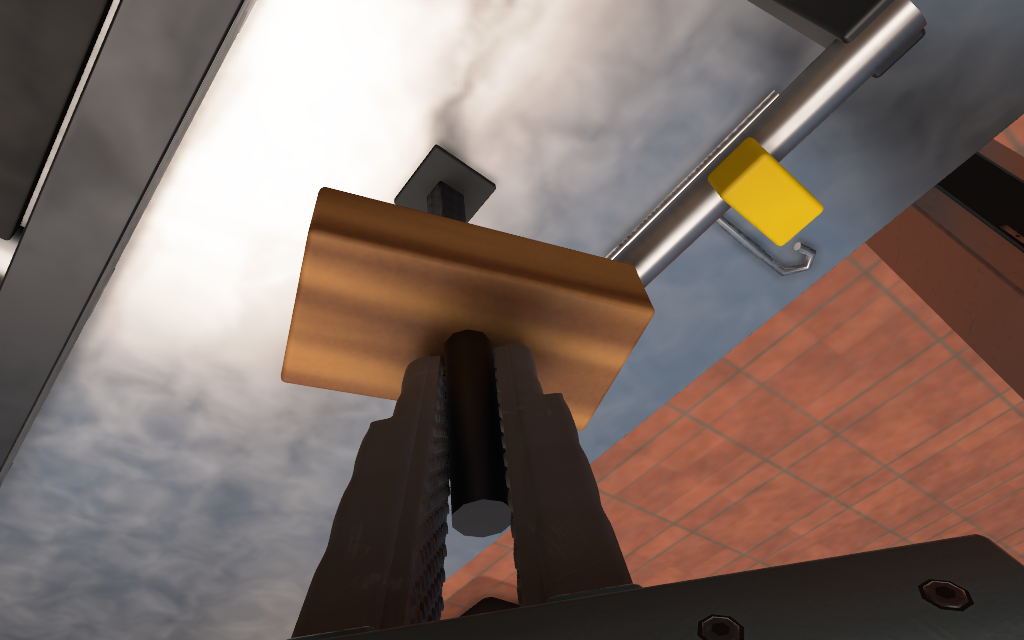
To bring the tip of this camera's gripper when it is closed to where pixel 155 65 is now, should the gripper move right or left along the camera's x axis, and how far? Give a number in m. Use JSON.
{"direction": "left", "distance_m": 0.185}

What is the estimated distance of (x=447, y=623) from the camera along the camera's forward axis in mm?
74

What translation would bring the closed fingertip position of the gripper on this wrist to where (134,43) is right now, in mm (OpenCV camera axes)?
(-192, -171, 141)

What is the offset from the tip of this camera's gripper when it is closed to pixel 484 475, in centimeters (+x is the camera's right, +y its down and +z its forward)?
(0.6, 1.8, -4.8)

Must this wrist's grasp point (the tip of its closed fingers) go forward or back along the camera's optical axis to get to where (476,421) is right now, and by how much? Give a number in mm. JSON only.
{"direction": "back", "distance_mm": 34}

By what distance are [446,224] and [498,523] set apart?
0.094 m

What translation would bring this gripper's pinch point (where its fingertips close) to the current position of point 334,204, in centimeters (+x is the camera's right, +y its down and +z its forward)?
(-4.0, -5.5, -1.7)

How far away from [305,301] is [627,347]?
10.4 centimetres

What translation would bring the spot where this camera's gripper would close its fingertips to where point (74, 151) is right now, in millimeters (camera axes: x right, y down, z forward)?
(-247, -121, 174)

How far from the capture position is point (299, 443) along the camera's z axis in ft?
2.262

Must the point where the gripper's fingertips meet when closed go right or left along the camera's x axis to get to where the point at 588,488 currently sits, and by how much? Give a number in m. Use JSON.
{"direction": "right", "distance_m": 0.026}

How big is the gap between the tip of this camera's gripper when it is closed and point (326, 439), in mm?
529

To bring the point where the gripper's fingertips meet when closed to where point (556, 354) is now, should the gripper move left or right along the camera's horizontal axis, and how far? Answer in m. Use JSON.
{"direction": "right", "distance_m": 0.027}

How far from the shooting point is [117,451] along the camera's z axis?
667 millimetres

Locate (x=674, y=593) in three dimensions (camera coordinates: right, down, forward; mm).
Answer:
(19, 31, 73)

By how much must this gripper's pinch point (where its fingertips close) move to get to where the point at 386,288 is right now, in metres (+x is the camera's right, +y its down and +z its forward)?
(-0.025, -0.030, -0.017)

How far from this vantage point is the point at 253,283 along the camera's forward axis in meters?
0.557

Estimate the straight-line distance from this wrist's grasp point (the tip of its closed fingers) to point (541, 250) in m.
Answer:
0.050

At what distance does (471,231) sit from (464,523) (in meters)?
0.092

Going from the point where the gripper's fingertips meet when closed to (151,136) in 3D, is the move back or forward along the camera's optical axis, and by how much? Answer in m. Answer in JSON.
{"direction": "forward", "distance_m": 0.173}
